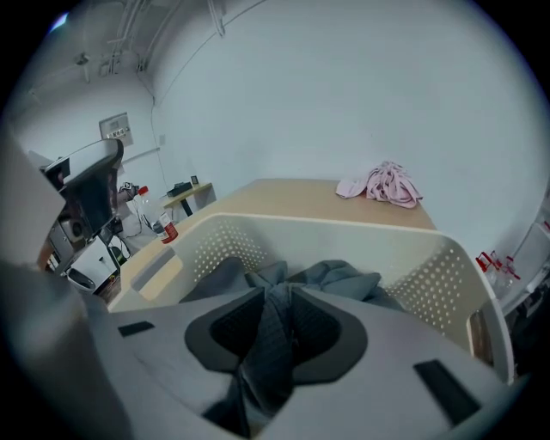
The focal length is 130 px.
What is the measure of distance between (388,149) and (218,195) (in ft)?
5.270

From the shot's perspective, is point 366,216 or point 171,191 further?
point 171,191

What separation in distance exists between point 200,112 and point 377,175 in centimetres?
151.9

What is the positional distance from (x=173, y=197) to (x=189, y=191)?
20.9cm

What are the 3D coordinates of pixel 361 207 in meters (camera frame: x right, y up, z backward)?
(0.307, 0.049, -0.419)

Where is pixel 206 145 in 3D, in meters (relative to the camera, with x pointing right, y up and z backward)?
(-0.717, 0.778, -1.130)

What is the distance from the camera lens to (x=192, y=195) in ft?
5.973

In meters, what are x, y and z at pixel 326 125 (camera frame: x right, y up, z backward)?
(0.281, 0.529, -0.597)

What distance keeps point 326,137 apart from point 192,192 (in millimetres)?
1393

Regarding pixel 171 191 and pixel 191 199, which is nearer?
pixel 171 191

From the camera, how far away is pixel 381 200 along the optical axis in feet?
1.393

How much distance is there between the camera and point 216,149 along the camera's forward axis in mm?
1093

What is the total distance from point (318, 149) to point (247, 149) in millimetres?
562

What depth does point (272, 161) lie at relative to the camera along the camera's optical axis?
0.893m

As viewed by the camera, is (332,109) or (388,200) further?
(332,109)

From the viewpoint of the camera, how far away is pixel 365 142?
0.544 m

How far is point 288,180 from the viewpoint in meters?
0.852

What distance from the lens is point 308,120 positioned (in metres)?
0.626

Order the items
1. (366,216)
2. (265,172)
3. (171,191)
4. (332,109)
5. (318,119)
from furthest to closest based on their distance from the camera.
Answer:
1. (171,191)
2. (265,172)
3. (318,119)
4. (332,109)
5. (366,216)

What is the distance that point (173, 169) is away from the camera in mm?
1748

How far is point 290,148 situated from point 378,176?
557 millimetres

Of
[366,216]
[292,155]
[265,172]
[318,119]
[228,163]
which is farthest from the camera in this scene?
[228,163]

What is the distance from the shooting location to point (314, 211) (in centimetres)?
45.1
